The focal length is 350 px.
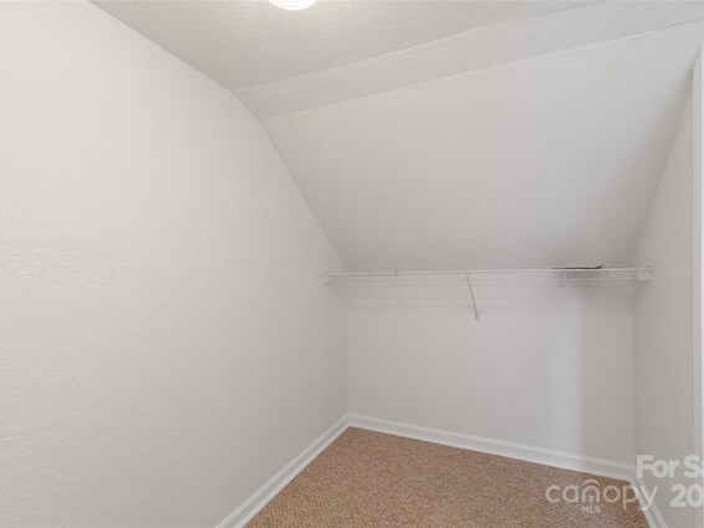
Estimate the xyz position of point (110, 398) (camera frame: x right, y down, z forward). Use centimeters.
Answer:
(-83, 46, 124)

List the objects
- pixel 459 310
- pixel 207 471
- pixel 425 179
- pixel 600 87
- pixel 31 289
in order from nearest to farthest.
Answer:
1. pixel 31 289
2. pixel 600 87
3. pixel 207 471
4. pixel 425 179
5. pixel 459 310

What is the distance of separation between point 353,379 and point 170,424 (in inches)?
61.3

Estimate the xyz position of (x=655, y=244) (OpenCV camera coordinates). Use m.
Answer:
(1.46, -0.09, 1.60)

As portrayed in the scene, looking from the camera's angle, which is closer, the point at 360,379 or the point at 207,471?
the point at 207,471

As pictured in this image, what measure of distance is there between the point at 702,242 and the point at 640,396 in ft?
3.72

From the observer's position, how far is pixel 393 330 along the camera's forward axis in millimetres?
2618

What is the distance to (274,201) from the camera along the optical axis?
6.51ft

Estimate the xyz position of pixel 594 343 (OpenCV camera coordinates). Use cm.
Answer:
(147, 49, 203)

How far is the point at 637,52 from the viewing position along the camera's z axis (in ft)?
3.92

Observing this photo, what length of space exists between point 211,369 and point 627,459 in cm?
235

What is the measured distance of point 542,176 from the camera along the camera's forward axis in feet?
5.45

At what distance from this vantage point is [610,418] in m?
1.98

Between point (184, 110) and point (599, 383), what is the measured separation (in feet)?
8.66

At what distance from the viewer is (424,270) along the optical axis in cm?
243

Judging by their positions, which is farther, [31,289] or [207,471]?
[207,471]

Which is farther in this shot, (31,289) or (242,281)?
(242,281)

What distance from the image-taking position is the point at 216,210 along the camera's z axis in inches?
64.0

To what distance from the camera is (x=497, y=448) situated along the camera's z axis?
226cm

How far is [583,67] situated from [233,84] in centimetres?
148

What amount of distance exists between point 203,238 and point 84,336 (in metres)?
0.57

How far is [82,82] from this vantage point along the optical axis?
46.0 inches

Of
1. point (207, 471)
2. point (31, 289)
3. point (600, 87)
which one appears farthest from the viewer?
point (207, 471)
